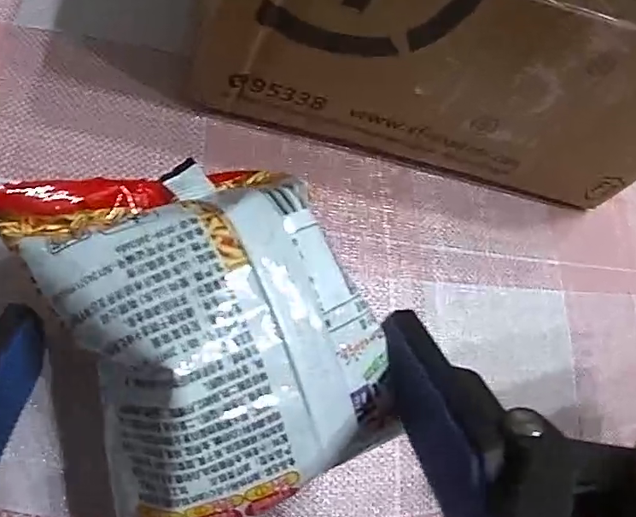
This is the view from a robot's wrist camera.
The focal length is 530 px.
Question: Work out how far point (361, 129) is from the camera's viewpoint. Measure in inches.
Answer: Roughly 8.3 inches.

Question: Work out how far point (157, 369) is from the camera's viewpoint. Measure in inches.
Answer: Roughly 4.0 inches.

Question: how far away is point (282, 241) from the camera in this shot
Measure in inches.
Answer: Roughly 4.8 inches.

